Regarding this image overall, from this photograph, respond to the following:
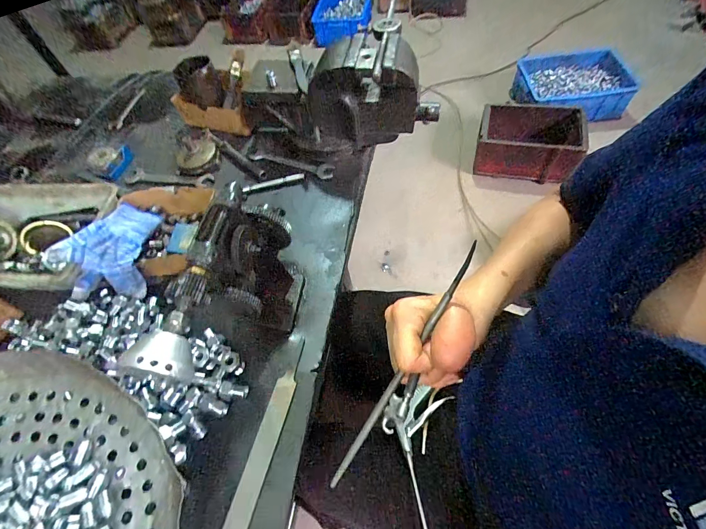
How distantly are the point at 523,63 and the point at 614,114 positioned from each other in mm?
484

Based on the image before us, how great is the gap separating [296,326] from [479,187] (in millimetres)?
1162

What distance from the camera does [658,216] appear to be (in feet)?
1.03

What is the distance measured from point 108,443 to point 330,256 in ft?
1.09

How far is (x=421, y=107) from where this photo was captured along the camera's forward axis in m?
0.58

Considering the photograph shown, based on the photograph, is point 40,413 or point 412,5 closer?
point 40,413

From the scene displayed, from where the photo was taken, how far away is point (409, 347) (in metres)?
0.25

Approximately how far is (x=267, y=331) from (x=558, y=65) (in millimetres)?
1821

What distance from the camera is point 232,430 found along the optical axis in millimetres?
384

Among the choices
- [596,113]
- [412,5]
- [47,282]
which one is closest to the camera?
[47,282]

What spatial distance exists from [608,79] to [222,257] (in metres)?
1.82

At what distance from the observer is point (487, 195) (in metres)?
1.38

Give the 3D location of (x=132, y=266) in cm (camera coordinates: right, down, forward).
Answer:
(-30.4, 0.3, 46.8)

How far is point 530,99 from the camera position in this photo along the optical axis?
4.685 feet

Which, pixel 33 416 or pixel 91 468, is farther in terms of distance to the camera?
pixel 33 416

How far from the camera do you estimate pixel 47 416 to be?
357mm

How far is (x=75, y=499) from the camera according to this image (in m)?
0.30

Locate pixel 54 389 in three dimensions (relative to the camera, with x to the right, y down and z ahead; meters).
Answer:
(-0.324, 0.136, 0.369)

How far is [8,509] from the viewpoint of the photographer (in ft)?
0.98

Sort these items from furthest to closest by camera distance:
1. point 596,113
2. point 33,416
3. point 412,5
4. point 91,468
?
point 412,5 → point 596,113 → point 33,416 → point 91,468

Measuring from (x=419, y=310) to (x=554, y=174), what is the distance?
1330 mm

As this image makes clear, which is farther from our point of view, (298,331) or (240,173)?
(240,173)

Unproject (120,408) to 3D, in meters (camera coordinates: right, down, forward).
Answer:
(-0.243, 0.151, 0.355)
